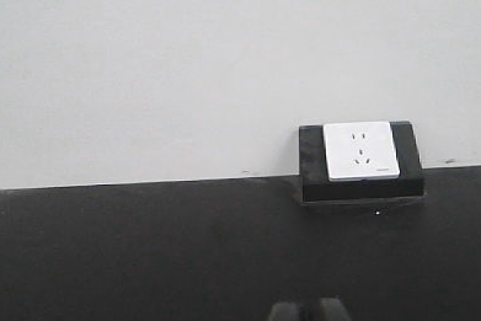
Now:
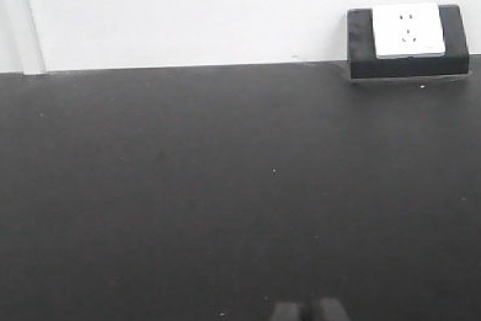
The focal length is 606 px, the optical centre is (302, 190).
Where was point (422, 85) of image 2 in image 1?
[377, 211]
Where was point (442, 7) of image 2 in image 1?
[394, 125]
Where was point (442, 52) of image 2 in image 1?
[396, 174]
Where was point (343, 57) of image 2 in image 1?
[295, 172]
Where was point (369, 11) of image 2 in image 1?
[320, 129]
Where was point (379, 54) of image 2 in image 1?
[332, 177]
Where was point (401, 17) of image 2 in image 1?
[354, 137]
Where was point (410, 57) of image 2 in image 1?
[363, 179]
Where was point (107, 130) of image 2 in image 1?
[33, 279]
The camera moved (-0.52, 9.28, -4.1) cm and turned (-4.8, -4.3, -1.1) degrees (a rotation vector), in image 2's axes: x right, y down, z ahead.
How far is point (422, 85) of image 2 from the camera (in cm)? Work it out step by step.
Same point in image 1: (377, 211)
Lens distortion: small
Without the rotation = (377, 211) rotated by (4.8, 4.3, 1.1) degrees = (424, 162)
Parallax in y = 162 − 85 = 77 px
Pixels from centre = 162 − 190 = -28 px
Depth = (focal length × move down − pixels from centre × move ahead) ÷ parallax = (606 × 9.28 − (-28) × (-4.1)) ÷ 77 = (5623.68 − 114.8) ÷ 77 = 5508.88 ÷ 77 = 71.5 cm
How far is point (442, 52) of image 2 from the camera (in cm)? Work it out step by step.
Same point in image 1: (396, 174)
Lens distortion: small
Without the rotation = (396, 174) rotated by (4.8, 4.3, 1.1) degrees = (445, 125)
Parallax in y = 125 − 52 = 73 px
Pixels from centre = 125 − 190 = -65 px
Depth = (focal length × move down − pixels from centre × move ahead) ÷ parallax = (606 × 9.28 − (-65) × (-4.1)) ÷ 73 = (5623.68 − 266.5) ÷ 73 = 5357.18 ÷ 73 = 73.4 cm
